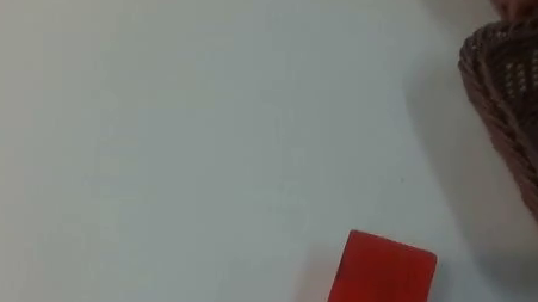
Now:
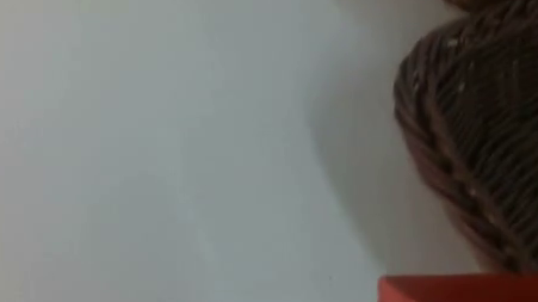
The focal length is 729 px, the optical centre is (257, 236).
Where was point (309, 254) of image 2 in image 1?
[392, 168]
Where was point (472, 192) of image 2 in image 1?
[500, 110]
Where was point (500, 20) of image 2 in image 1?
[536, 24]
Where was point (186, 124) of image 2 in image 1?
[324, 84]
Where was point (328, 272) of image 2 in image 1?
[403, 180]
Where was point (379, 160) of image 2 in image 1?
[451, 121]
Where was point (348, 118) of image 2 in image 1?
[434, 94]
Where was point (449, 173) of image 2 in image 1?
[487, 99]
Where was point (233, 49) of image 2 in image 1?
[362, 45]
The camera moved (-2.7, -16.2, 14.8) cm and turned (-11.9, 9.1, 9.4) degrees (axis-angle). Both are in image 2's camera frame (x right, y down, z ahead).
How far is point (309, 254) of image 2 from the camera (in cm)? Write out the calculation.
Match in image 1: (392, 168)
Lens distortion: small
Without the rotation = (392, 168) rotated by (11.9, -9.1, -9.4) degrees = (252, 0)
Parallax in y = 0 - 254 = -254 px
Pixels from centre = 0 - 236 = -236 px
Depth = (focal length · move down - pixels from centre · move ahead) / parallax = (729 · (-16.2) - (-236) · 14.8) / (-254) = (-11809.8 - (-3492.8)) / (-254) = -8317 / (-254) = 32.7 cm
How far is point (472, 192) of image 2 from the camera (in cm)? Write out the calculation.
Match in image 1: (500, 110)
Lens distortion: small
Without the rotation = (500, 110) rotated by (11.9, -9.1, -9.4) degrees = (352, -76)
Parallax in y = -76 - 192 = -268 px
Pixels from centre = -76 - 236 = -312 px
Depth = (focal length · move down - pixels from centre · move ahead) / parallax = (729 · (-16.2) - (-312) · 14.8) / (-268) = (-11809.8 - (-4617.6)) / (-268) = -7192.2 / (-268) = 26.8 cm
